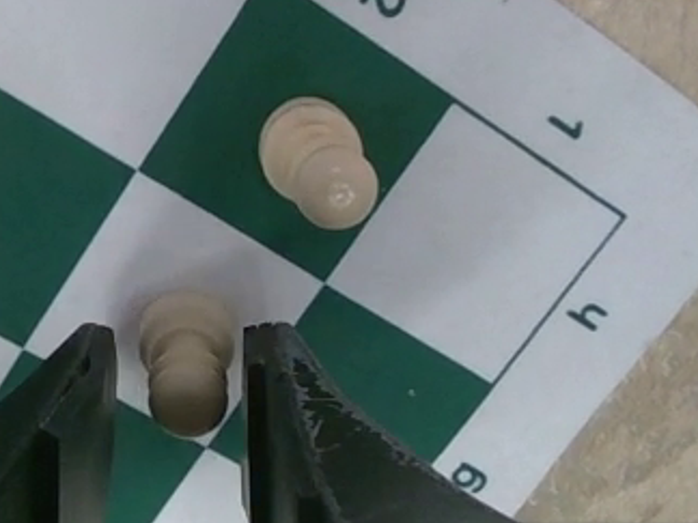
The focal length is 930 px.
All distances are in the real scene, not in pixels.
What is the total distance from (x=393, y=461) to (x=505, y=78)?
0.078 metres

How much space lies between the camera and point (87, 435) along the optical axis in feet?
0.365

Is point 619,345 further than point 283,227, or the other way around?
point 619,345

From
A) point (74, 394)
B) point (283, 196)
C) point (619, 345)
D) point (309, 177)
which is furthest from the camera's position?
point (619, 345)

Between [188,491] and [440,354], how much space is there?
0.051 m

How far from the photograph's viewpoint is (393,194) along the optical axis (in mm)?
154

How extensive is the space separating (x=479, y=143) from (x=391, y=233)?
2.1cm

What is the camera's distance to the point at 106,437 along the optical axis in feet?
0.425

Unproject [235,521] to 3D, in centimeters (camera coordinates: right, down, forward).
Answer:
(-2.1, 4.7, 17.2)

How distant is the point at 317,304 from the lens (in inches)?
6.25

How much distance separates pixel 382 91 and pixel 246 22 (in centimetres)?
2.4

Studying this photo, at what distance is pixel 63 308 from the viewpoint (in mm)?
151

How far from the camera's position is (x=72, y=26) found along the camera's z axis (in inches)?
5.27

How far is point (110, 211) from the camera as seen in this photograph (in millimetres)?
146

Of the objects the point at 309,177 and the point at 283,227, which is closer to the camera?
the point at 309,177

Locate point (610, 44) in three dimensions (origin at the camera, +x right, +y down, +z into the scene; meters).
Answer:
(0.041, -0.035, 0.151)

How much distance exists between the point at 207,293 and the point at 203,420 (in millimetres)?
27

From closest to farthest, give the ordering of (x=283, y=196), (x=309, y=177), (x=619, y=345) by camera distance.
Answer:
(x=309, y=177) < (x=283, y=196) < (x=619, y=345)

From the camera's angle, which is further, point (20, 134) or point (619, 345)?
point (619, 345)

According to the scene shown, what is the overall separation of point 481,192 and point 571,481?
6.3 cm

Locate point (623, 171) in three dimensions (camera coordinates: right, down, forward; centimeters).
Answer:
(4.5, -1.5, 16.0)

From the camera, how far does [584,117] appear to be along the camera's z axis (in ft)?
0.509

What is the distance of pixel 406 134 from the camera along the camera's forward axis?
5.93 inches
